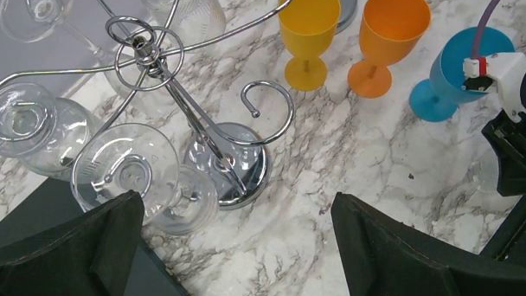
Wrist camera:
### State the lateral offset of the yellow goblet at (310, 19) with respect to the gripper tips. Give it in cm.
right: 9.2 centimeters

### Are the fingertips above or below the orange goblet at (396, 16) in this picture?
below

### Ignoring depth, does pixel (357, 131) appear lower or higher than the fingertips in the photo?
higher

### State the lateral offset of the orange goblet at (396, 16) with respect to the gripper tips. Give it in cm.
right: 21.0 centimeters

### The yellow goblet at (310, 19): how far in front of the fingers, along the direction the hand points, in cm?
38.9 centimeters

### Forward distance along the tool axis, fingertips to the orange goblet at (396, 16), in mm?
373 millimeters

